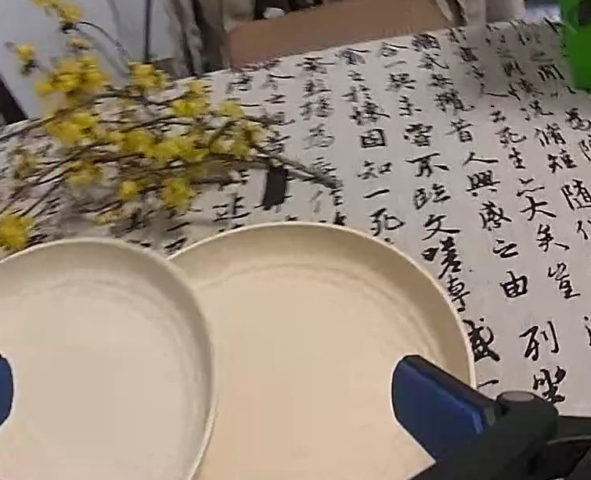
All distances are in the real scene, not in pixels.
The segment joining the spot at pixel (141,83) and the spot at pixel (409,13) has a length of 67 centimeters.
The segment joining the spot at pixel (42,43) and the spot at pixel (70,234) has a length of 114 centimeters.
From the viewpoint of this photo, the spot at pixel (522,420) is 9 centimeters away.
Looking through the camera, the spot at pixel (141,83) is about 42 centimeters away.
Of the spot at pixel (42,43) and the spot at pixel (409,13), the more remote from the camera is the spot at pixel (42,43).
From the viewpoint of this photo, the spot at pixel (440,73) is 44 centimeters away.
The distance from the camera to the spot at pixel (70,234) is 41 centimeters.
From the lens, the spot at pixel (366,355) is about 30 centimeters away.
